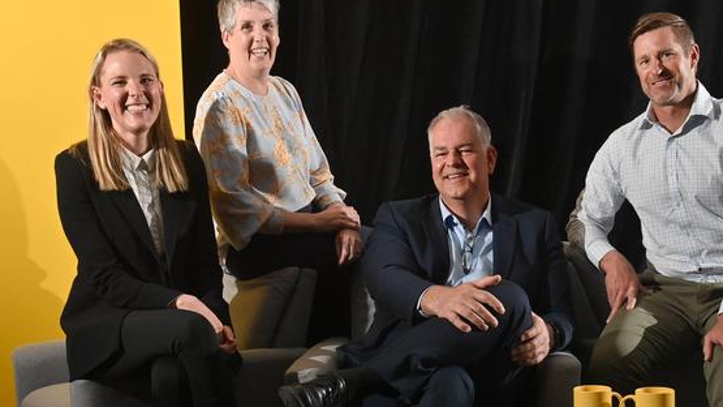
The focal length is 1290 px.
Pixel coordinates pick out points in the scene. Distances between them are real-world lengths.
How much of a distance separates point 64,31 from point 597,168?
72.5 inches

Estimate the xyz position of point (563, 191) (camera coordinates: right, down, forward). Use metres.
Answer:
(0.83, -0.05, 5.24)

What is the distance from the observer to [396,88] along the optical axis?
5016mm

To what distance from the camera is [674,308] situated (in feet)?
12.8

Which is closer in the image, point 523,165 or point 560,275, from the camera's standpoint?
point 560,275

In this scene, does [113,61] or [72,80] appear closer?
[113,61]

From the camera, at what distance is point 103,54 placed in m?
3.71

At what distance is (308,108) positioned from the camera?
16.0ft

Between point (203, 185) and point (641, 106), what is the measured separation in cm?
225

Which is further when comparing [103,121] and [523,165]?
[523,165]

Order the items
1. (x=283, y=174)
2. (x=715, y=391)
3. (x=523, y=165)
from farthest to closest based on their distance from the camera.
(x=523, y=165)
(x=283, y=174)
(x=715, y=391)

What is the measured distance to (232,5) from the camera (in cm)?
426

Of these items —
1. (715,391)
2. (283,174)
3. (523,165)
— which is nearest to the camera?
(715,391)

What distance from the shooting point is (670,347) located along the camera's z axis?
384 cm

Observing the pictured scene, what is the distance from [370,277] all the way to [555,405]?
2.17 feet

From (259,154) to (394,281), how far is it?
79 centimetres

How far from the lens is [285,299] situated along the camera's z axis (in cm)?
404

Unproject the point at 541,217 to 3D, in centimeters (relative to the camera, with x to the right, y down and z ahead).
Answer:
(53, 4, 381)

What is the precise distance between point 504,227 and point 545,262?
157mm

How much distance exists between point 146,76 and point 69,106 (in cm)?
80

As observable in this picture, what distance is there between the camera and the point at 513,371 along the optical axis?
3.45m

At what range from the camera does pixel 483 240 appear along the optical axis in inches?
150

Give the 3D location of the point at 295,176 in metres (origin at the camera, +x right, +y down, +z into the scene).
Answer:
(-0.22, -0.09, 4.27)
